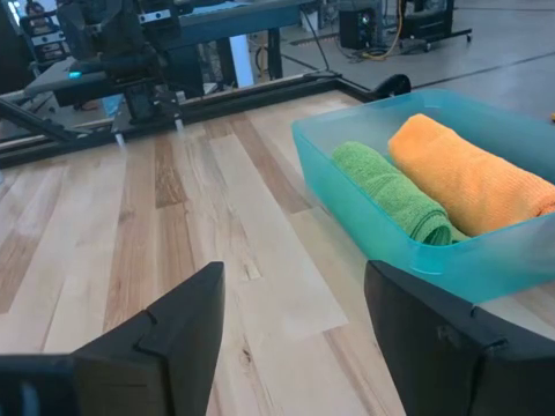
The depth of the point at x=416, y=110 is 18 in.
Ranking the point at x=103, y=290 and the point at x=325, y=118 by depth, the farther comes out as the point at x=325, y=118.
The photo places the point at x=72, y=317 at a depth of 12 in.
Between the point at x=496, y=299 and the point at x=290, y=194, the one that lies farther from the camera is the point at x=290, y=194.
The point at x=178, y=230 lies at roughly 15 in from the camera.
